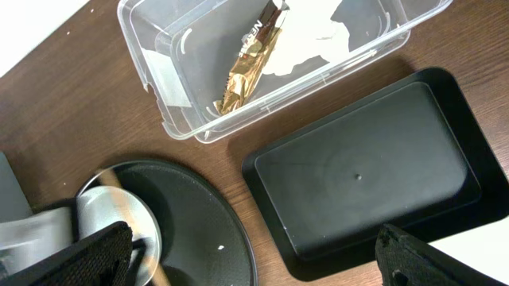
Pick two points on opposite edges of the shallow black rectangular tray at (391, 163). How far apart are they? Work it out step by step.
Real span ≈ 27.5 cm
Edge pixels: (272, 234), (482, 134)
Span in the image = sqrt((482 - 272)^2 + (234 - 134)^2) = 233 px
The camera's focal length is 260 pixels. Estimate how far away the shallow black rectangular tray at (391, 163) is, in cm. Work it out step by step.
Depth = focal length * real span / span in the image = 260 * 27.5 / 233 = 30.7 cm
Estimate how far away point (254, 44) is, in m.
0.303
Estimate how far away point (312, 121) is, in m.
0.359
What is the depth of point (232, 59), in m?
0.377
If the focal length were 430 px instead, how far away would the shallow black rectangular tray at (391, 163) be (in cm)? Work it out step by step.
Depth = focal length * real span / span in the image = 430 * 27.5 / 233 = 50.8 cm
